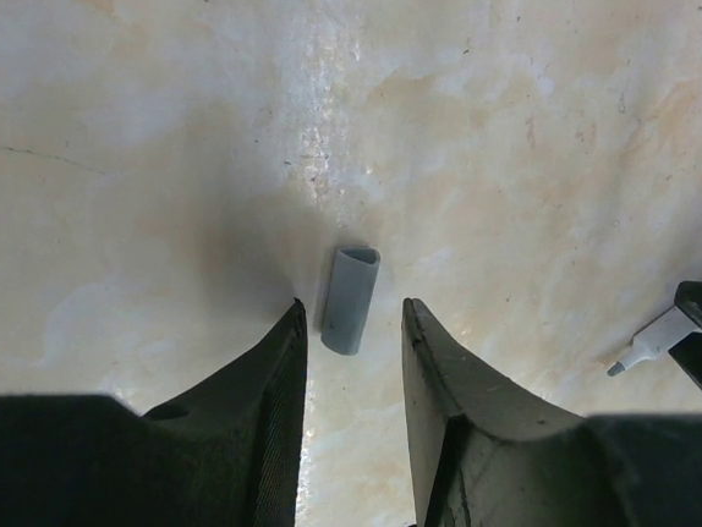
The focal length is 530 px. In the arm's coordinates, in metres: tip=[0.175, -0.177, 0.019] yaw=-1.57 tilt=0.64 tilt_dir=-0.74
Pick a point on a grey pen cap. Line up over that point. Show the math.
Grey pen cap: at (355, 264)
Going straight down, the gripper lands at: (354, 308)
Gap right in the image ≈ 0.000 m
Gap up in the image ≈ 0.013 m
Image right, in the arm's axes = (cos(yaw), sin(yaw)) = (cos(-1.57), sin(-1.57)) = (0.001, -1.000)
Image up, in the arm's axes = (-sin(yaw), cos(yaw)) = (1.000, 0.001)
Move = gap right × image right + gap up × image up = 0.000 × (0.001, -1.000) + 0.013 × (1.000, 0.001) = (0.013, 0.000) m
Target = tip + move = (0.175, -0.177) + (0.013, 0.000) = (0.188, -0.177) m
Distance to move = √(0.013² + 0.000²) = 0.013 m
Already lined up (within 0.02 m)? 0.013 < 0.02, so yes
